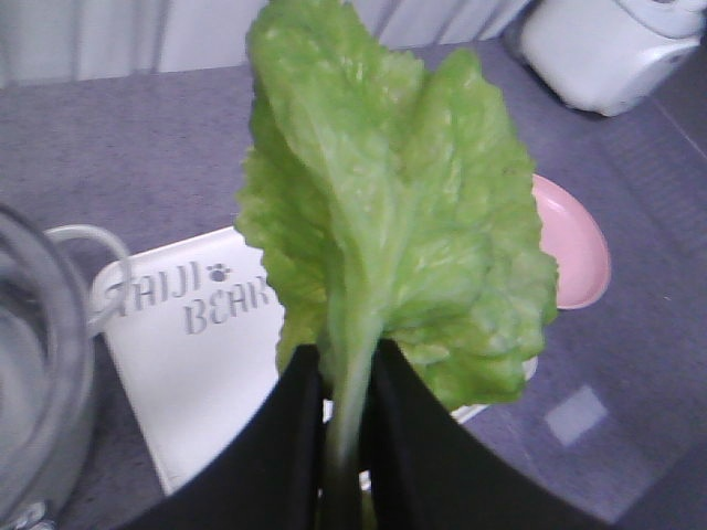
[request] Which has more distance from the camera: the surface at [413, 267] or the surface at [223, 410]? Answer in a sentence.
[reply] Between the surface at [223, 410] and the surface at [413, 267], the object deeper in the scene is the surface at [223, 410].
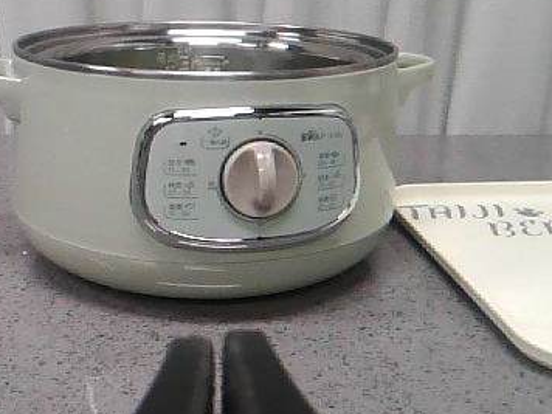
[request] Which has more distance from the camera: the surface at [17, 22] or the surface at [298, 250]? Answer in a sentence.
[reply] Between the surface at [298, 250] and the surface at [17, 22], the object deeper in the scene is the surface at [17, 22].
